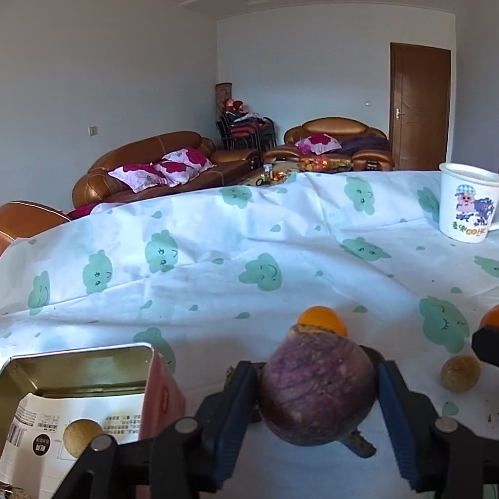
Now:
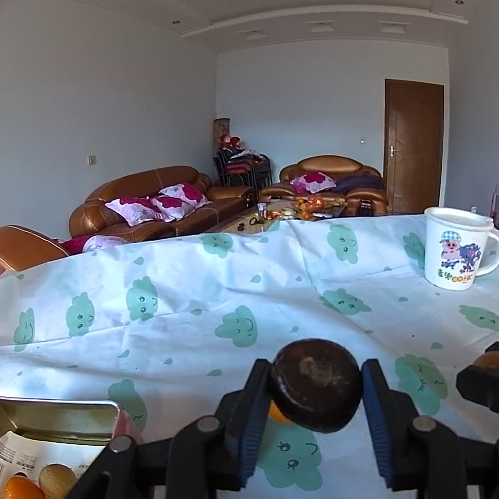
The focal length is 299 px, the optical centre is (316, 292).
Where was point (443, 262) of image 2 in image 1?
[458, 215]
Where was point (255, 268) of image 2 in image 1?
[274, 218]
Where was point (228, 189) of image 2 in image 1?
[232, 152]
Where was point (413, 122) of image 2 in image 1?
[419, 86]
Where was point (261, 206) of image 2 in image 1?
[267, 167]
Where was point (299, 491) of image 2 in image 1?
hidden
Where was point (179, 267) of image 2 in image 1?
[199, 219]
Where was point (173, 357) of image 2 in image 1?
[198, 303]
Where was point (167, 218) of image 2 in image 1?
[172, 182]
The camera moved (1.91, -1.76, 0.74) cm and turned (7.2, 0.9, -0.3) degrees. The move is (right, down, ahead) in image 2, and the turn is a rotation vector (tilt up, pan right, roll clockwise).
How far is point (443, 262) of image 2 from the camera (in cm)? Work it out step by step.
Same point in image 1: (458, 215)
Lens distortion: too large to triangulate
Depth ≈ 36.6 cm
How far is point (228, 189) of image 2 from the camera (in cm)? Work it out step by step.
Same point in image 1: (232, 152)
Lens distortion: too large to triangulate
Depth ≈ 336.0 cm
